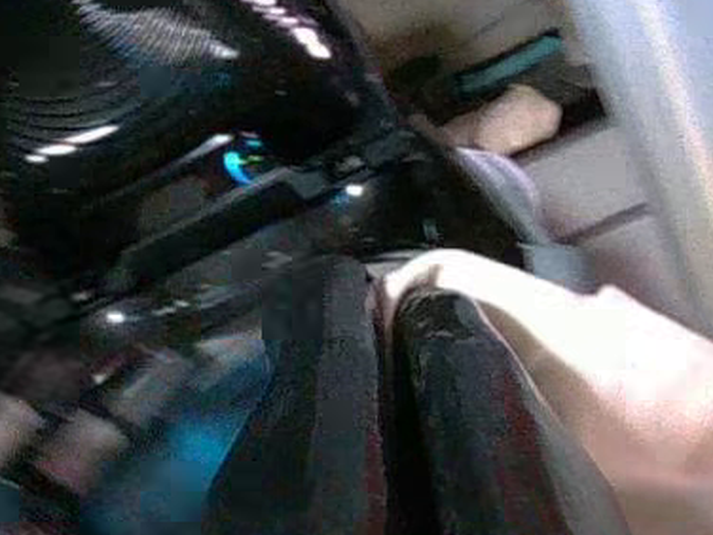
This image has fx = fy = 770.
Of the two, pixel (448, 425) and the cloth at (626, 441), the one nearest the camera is pixel (448, 425).
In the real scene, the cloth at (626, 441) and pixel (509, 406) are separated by 1.3 inches, point to point.
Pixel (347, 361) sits 2.9 inches from the camera.
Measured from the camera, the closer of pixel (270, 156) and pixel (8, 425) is pixel (8, 425).
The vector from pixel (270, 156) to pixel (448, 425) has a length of 30.0 inches.
